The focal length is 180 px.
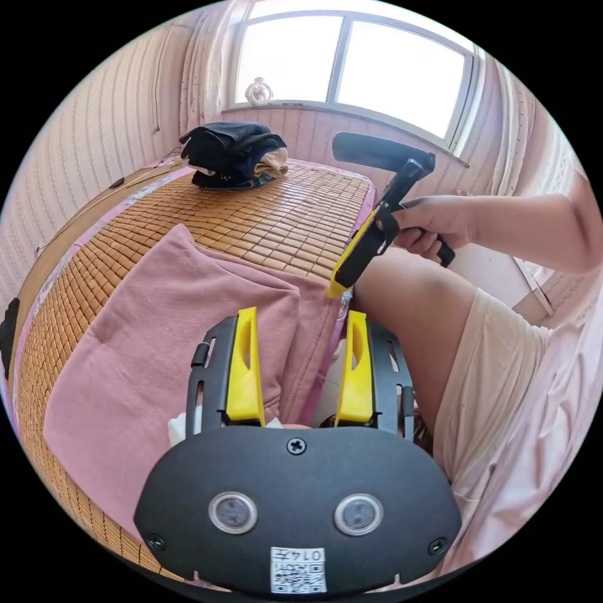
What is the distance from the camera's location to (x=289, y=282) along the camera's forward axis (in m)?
0.323

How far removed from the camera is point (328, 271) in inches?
14.14

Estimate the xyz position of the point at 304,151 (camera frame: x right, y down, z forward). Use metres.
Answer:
(0.010, -1.468, 1.269)

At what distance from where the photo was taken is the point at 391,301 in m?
0.305

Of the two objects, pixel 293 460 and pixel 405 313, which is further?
pixel 405 313

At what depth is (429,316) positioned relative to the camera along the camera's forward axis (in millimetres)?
250

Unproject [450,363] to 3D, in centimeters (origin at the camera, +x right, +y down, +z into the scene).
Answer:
(22.2, 8.3, 20.7)

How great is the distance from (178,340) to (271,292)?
0.545 feet

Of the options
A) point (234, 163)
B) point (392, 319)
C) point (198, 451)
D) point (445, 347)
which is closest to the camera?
point (198, 451)

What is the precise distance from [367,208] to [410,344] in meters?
0.604

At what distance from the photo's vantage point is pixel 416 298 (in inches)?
10.76

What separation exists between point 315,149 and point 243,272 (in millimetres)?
1676

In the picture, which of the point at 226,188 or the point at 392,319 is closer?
the point at 392,319

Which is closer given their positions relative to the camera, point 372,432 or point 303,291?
point 372,432

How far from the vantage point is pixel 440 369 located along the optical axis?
0.218 metres

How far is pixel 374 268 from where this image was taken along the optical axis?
0.352 meters

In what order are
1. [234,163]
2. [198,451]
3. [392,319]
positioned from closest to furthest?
[198,451], [392,319], [234,163]

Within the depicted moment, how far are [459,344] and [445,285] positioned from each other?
10.5 centimetres

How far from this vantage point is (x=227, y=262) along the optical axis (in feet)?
1.073

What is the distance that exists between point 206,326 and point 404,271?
0.366 metres

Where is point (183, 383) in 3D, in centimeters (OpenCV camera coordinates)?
(-16.6, 10.4, 20.1)

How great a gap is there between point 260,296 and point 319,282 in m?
0.110

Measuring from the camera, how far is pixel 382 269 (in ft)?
1.115
